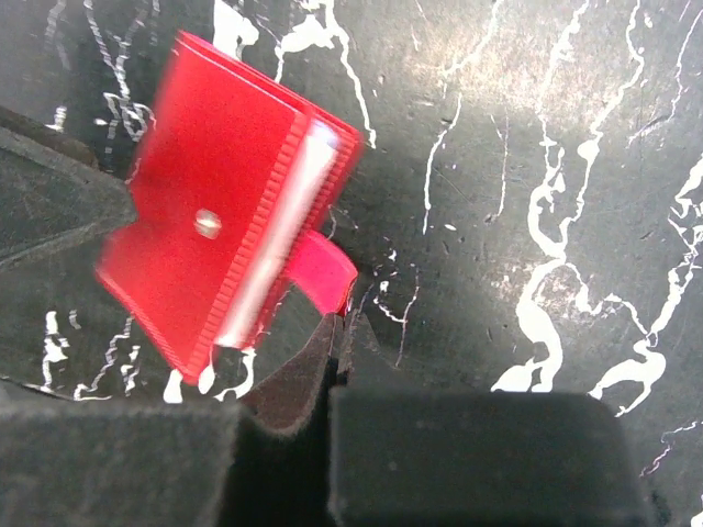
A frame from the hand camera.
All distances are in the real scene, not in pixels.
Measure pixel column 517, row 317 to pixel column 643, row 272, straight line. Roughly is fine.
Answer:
5 cm
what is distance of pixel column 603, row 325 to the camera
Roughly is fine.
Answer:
19 cm
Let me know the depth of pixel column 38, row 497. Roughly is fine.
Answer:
3 cm
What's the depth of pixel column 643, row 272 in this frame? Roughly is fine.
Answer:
18 cm
